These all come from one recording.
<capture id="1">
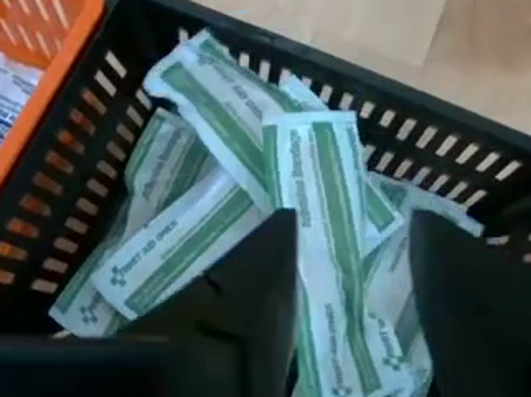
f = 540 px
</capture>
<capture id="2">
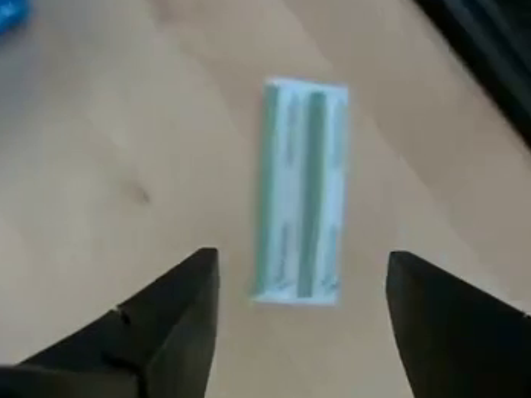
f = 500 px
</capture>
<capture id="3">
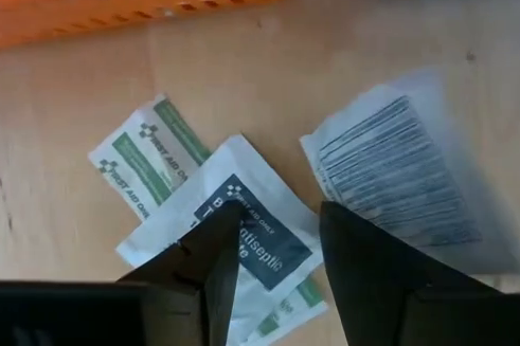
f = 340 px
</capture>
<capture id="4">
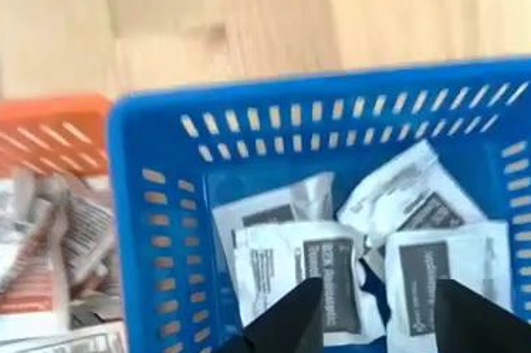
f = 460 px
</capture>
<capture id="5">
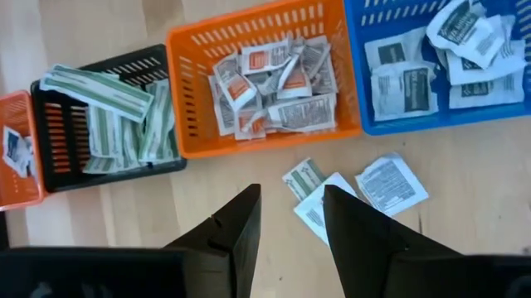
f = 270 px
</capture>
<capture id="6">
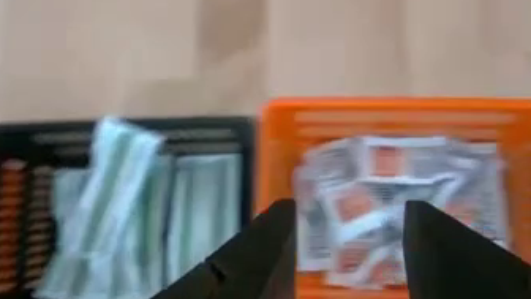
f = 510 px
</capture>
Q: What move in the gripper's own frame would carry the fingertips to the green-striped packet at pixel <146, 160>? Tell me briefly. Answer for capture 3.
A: Go 4.2 cm to the left, 1.6 cm up and 1.1 cm forward.
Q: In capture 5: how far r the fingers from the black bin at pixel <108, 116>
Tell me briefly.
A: Around 23.7 cm, I'd say.
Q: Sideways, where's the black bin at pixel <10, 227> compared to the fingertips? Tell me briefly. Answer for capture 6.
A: Best guess: 17.3 cm to the left.
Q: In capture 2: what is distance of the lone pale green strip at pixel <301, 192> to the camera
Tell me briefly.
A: 21.9 cm.
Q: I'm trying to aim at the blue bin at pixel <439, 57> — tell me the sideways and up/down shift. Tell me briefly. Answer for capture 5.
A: Correction is 13.2 cm to the right and 5.4 cm up.
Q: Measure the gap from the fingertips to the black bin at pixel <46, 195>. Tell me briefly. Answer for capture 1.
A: It measures 9.3 cm.
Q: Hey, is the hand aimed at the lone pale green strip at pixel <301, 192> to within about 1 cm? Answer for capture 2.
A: No
